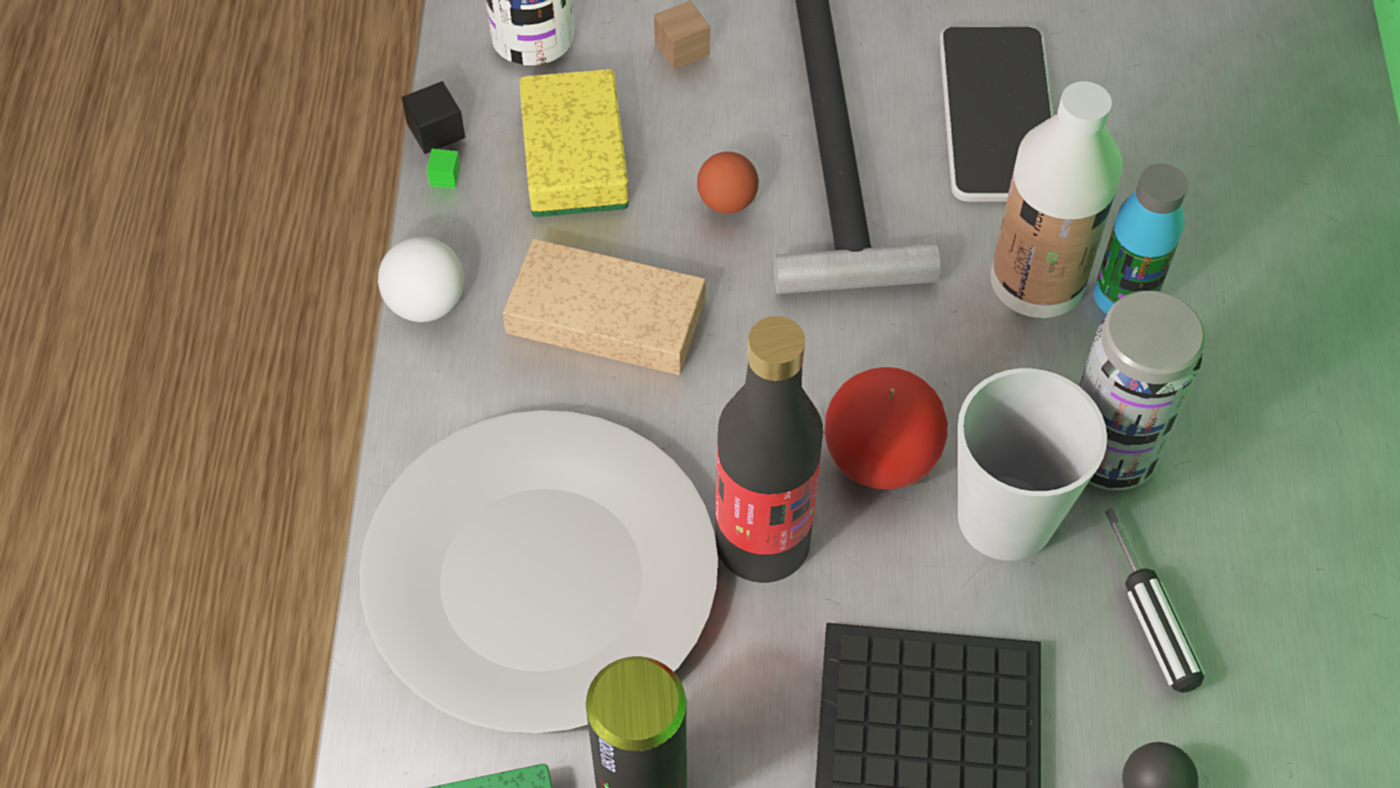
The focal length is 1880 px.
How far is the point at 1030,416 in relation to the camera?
3.782 ft

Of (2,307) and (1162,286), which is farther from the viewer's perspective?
(2,307)

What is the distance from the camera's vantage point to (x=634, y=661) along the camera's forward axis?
996mm

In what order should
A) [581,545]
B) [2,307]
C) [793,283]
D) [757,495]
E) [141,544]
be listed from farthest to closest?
[2,307] > [141,544] > [793,283] > [581,545] > [757,495]

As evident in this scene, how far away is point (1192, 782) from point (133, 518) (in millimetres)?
1353

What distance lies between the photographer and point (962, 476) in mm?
1123

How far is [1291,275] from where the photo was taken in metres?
1.29

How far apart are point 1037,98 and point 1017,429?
31.2 cm

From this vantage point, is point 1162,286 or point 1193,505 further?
point 1162,286

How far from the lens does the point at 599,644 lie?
114.2 cm

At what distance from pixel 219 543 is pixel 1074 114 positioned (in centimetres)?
123.8

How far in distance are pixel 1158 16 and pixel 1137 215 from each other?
0.953 ft

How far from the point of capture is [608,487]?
1194 mm

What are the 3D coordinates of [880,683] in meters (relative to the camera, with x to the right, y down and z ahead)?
(0.107, 0.172, 1.115)

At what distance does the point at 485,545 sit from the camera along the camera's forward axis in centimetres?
117.7

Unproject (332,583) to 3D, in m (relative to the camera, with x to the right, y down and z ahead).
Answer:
(-0.397, 0.205, 2.028)

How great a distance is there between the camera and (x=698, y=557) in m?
1.16

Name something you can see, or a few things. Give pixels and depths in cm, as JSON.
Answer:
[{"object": "screwdriver", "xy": [1159, 620], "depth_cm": 113.4}, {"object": "phone", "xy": [991, 103], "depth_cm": 136.0}]
